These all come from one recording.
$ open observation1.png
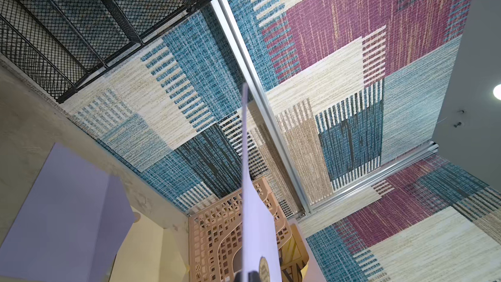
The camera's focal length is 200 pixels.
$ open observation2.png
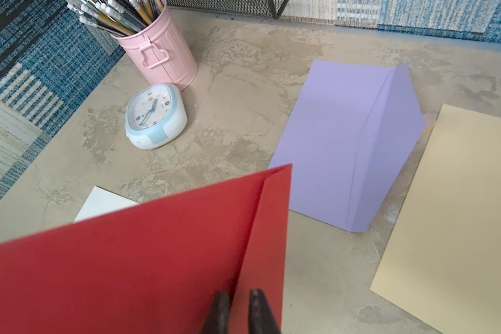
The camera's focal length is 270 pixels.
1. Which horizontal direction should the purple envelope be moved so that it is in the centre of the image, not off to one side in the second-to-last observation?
right
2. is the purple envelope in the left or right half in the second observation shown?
right
